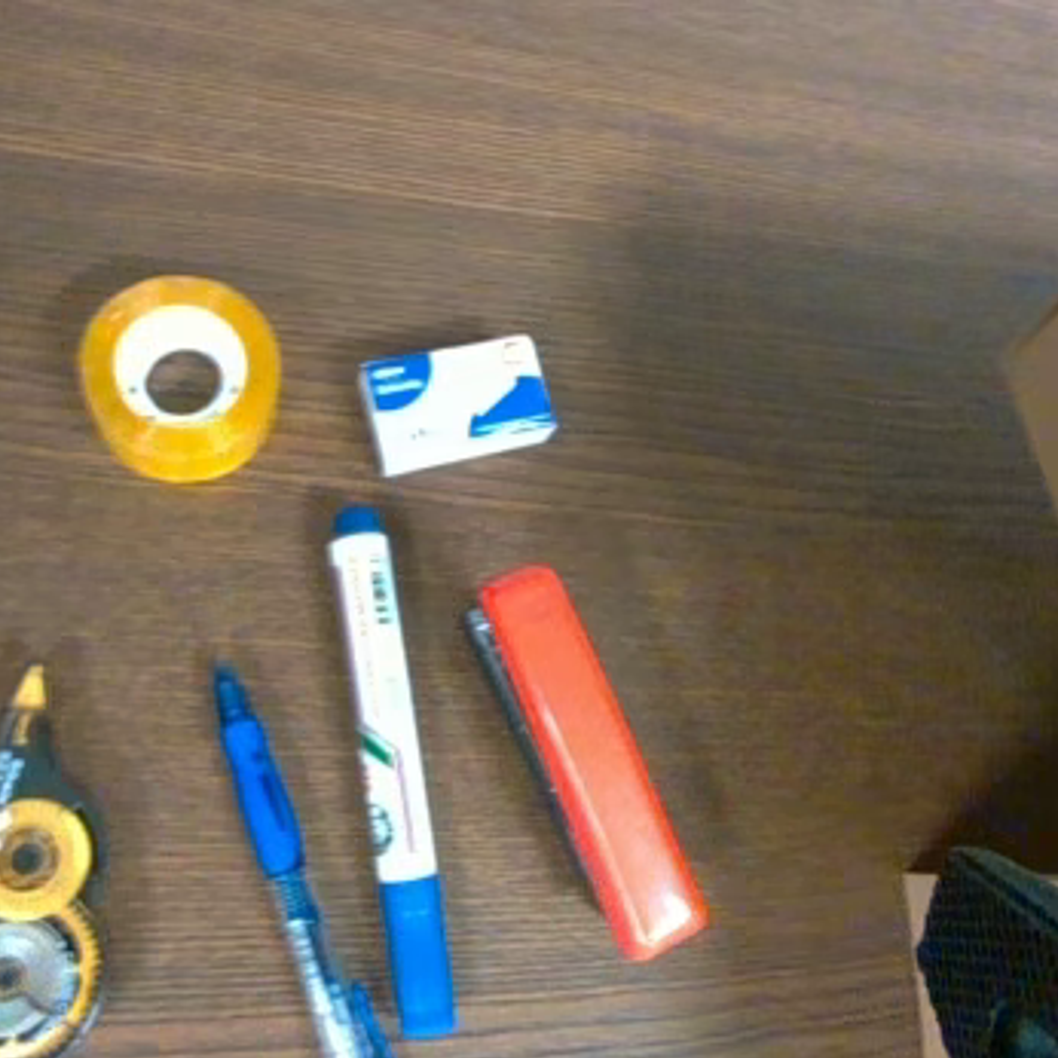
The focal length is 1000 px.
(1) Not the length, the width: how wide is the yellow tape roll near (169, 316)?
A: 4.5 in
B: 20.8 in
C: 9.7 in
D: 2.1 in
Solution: D
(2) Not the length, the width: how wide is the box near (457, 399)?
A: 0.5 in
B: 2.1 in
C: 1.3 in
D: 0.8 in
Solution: C
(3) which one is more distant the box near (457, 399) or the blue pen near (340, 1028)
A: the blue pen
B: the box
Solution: B
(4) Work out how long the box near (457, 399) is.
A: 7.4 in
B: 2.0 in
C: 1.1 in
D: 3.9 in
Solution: B
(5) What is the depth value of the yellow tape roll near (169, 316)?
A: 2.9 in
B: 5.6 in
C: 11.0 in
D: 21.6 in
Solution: C
